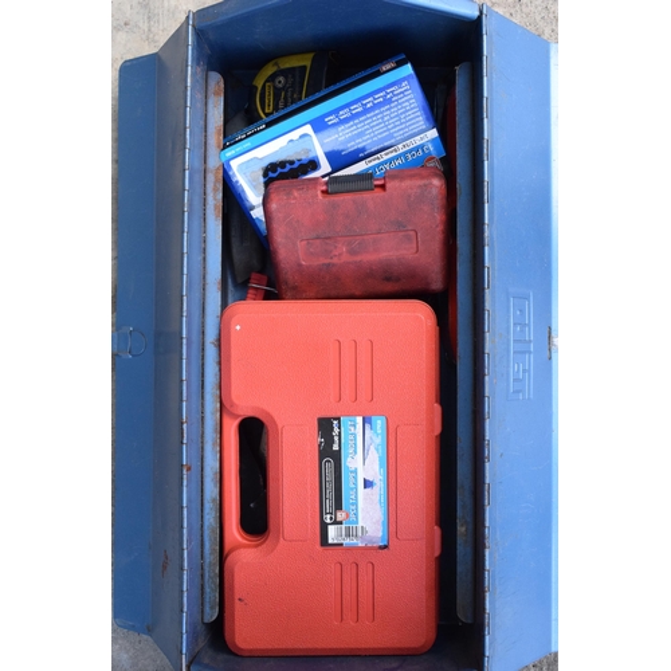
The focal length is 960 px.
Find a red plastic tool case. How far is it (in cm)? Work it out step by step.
Location: (302, 499)
Edges: (332, 301), (334, 652)
Size in the image = √((334 − 332)² + (652 − 301)²) = 351 px
Actual size ≈ 26.7 cm
Distance from the camera = focal length × actual size ÷ size in the image = 960 × 26.7 ÷ 351 = 73.0 cm
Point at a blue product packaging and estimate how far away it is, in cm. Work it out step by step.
Location: (336, 134)
Edges: (226, 175), (427, 102)
Size in the image = √((427 − 226)² + (175 − 102)²) = 214 px
Actual size ≈ 17.0 cm
Distance from the camera = focal length × actual size ÷ size in the image = 960 × 17.0 ÷ 214 = 76.3 cm
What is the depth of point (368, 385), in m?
0.725
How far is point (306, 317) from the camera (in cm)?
72.8
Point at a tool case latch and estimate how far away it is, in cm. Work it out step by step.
Location: (350, 183)
Edges: (328, 185), (373, 180)
Size in the image = √((373 − 328)² + (185 − 180)²) = 45 px
Actual size ≈ 3.5 cm
Distance from the camera = focal length × actual size ÷ size in the image = 960 × 3.5 ÷ 45 = 74.7 cm
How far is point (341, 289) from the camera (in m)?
0.756
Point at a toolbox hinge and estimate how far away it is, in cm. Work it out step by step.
Location: (486, 333)
Edges: (486, 6), (486, 666)
Size in the image = 666 − 6 = 660 px
Actual size ≈ 48.5 cm
Distance from the camera = focal length × actual size ÷ size in the image = 960 × 48.5 ÷ 660 = 70.5 cm
